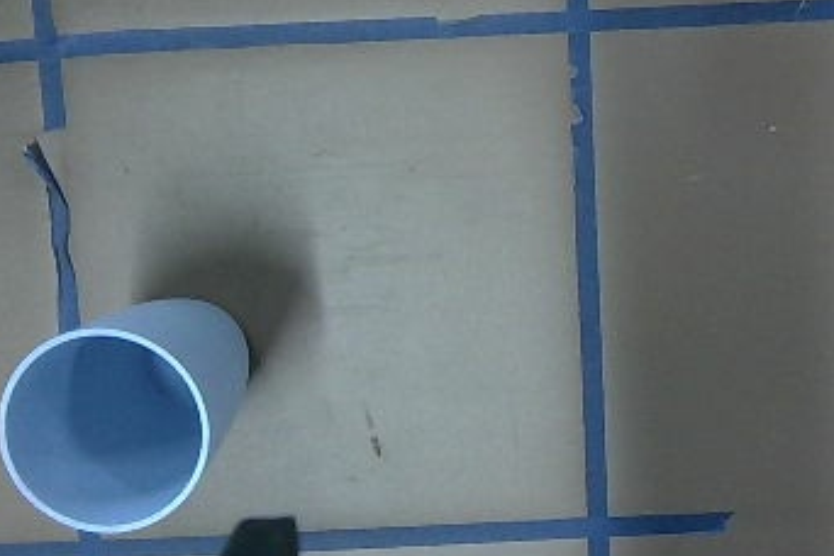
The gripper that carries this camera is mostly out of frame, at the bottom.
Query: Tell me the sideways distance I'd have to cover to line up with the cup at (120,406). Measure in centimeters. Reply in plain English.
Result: 20.6 cm to the left or so.
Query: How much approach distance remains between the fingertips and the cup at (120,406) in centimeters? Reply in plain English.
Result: Estimated 33.6 cm.
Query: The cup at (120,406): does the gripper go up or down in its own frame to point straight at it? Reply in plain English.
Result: Move the gripper down.
